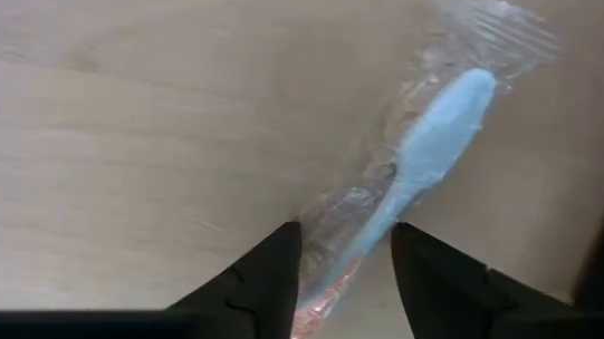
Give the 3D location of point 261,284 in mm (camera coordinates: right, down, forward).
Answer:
(-7, 22, 67)

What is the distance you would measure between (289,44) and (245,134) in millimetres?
26

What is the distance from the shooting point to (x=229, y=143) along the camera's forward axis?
0.316 ft

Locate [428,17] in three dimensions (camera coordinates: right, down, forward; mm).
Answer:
(32, -38, 90)

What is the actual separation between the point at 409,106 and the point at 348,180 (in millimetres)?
26

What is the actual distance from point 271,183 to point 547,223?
0.280 ft

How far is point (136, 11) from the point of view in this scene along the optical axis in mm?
86

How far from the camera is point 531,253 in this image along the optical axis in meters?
0.111

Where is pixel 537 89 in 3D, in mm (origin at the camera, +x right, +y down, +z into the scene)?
(64, -22, 97)

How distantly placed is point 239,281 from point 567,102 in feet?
0.326

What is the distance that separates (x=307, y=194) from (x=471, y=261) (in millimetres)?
45

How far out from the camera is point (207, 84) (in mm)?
92

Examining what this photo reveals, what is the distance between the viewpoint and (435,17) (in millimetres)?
90

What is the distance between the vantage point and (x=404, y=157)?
9.9cm

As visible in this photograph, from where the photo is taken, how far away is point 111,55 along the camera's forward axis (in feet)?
0.291

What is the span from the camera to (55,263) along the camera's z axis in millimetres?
103

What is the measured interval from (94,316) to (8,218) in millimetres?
87

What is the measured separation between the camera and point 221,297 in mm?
62
